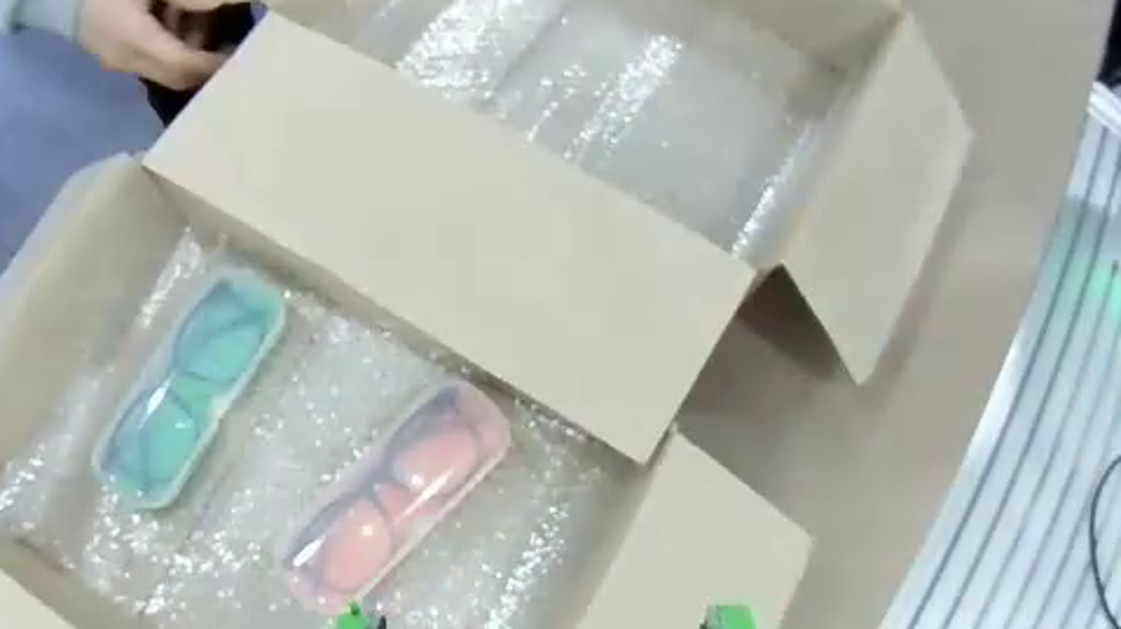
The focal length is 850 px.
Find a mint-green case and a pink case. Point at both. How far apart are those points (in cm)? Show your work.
Mint-green case: pixel (193, 391), depth ≈ 52.9 cm
Pink case: pixel (401, 487), depth ≈ 52.3 cm
Offset across the image ≈ 15.2 cm
Depth offset = 52.9 - 52.3 = 0.6 cm
Straight-line distance = sqrt(offset across the image^2 + depth offset^2) = sqrt(15.2^2 + 0.6^2) = 15.2 cm
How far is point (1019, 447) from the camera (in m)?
0.690
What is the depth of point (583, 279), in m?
0.471
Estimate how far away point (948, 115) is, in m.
0.503
